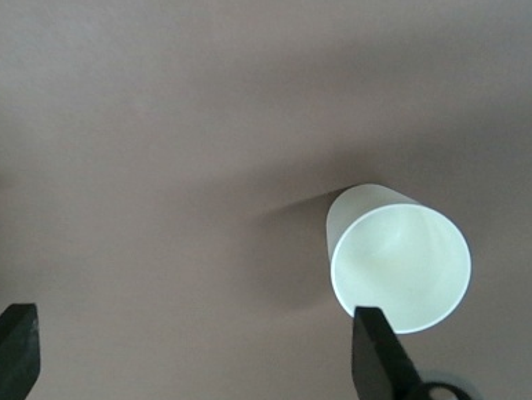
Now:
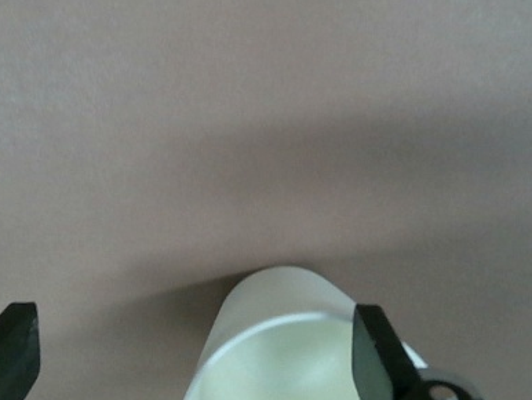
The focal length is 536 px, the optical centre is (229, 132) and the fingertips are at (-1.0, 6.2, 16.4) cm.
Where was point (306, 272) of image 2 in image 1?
[377, 185]
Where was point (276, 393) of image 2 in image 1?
[370, 257]
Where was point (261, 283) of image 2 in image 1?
[349, 195]
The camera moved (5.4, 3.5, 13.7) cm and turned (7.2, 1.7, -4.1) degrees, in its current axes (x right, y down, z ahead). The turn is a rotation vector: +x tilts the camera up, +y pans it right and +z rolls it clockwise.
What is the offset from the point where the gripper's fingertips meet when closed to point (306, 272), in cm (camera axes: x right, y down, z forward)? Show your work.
Same point in image 1: (377, 185)
Lens distortion: small
Without the rotation = (377, 185) rotated by (-7.2, -1.7, 4.1) degrees = (356, 264)
Parallax in x = 356 - 306 = 50 px
Pixels from centre = 356 - 229 = 127 px
Depth = (focal length * move right - pixels from centre * move ahead) / parallax = (536 * 5.4 - 127 * 13.7) / 50 = (2894.4 - 1739.9) / 50 = 1154.5 / 50 = 23.1 cm
Right of the camera = (x - centre x) * depth / focal length = (306 - 229) * 23.1 / 536 = 3.3 cm
Down from the camera = (y - centre y) * depth / focal length = (272 - 132) * 23.1 / 536 = 6.0 cm
From the fingertips = (right, down, depth) - fingertips = (3.3, 6.0, 23.1) - (-1.0, 6.2, 16.4) = (4.3, -0.2, 6.7) cm
Between the fingers? no
